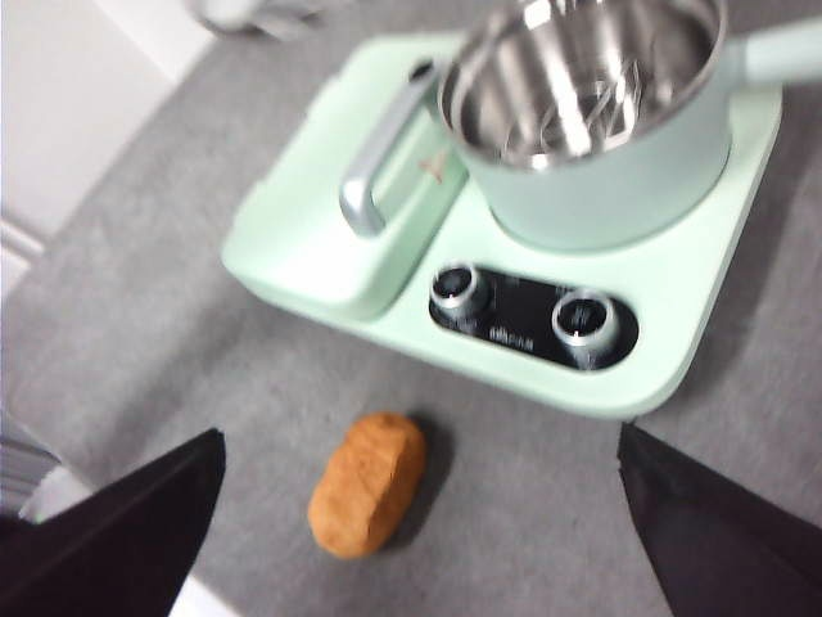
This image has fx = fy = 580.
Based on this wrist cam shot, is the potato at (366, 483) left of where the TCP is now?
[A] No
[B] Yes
B

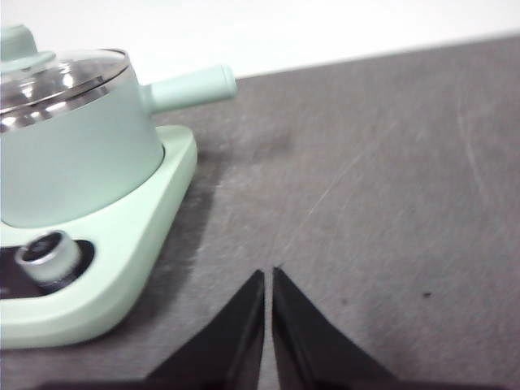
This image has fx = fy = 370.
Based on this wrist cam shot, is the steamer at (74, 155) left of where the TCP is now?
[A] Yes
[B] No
A

